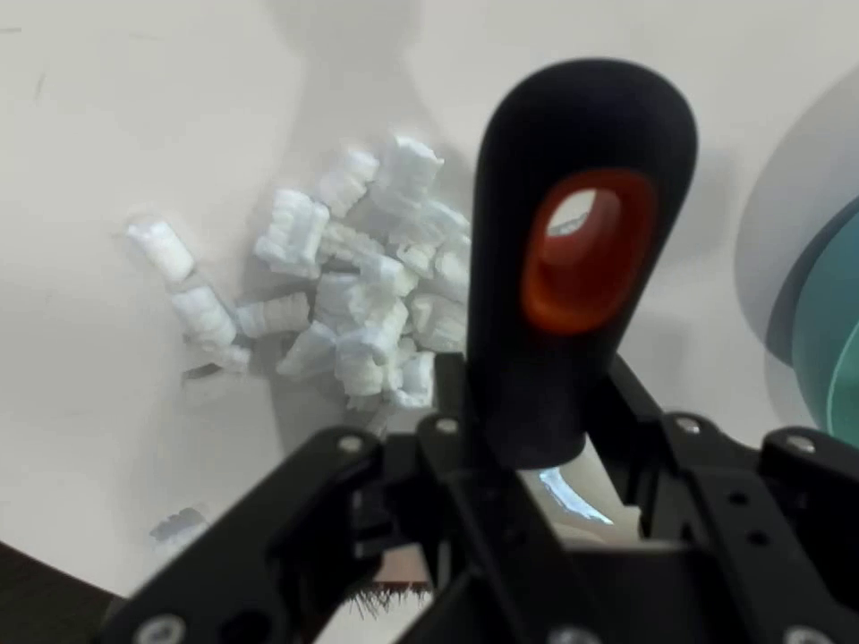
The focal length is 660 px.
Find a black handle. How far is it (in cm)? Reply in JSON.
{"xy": [593, 123], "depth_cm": 10.0}
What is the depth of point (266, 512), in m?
0.10
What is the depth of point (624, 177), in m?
0.11
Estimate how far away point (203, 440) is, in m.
0.34
